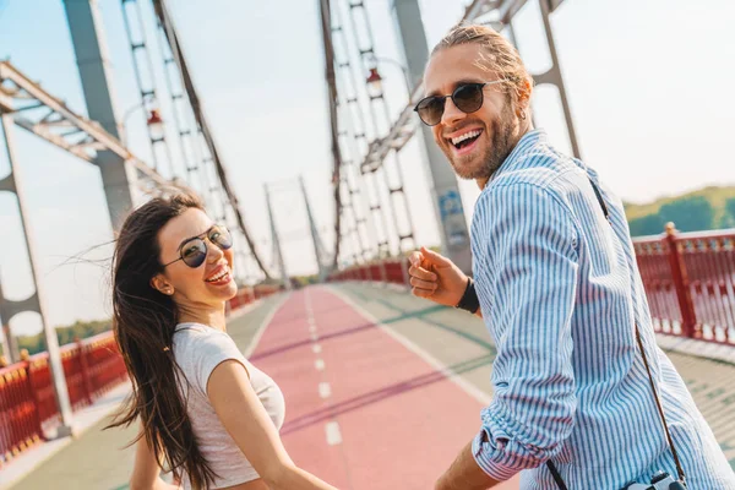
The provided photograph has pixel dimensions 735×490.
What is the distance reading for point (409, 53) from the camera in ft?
52.9

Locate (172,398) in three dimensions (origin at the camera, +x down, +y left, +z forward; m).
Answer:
(0.42, 0.54, 2.10)

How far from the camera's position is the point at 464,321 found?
43.4 feet

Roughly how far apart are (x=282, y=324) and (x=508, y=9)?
15.7 metres

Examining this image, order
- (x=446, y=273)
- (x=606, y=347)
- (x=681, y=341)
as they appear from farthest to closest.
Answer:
(x=681, y=341) → (x=446, y=273) → (x=606, y=347)

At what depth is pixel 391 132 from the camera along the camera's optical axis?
19609mm

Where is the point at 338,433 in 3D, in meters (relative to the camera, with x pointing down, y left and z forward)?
(1.78, 0.27, 7.26)

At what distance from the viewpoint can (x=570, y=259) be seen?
49.2 inches

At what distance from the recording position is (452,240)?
53.4 feet

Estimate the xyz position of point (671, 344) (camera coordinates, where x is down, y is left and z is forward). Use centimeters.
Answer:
(99, -303, 763)

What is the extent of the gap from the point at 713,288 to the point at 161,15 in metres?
24.7

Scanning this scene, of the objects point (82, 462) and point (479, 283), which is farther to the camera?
point (82, 462)

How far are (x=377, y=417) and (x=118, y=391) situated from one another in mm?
7334

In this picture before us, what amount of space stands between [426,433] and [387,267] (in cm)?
2293

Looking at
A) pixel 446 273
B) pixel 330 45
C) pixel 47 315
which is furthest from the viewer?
pixel 330 45

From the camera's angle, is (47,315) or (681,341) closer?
(681,341)

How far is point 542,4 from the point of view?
22.7 feet

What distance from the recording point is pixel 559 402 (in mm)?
1207

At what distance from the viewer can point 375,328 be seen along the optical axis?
15586mm

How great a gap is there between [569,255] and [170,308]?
1.42 meters

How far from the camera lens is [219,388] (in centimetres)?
194

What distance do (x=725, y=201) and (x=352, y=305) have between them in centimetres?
1403

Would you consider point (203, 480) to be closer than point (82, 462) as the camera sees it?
Yes
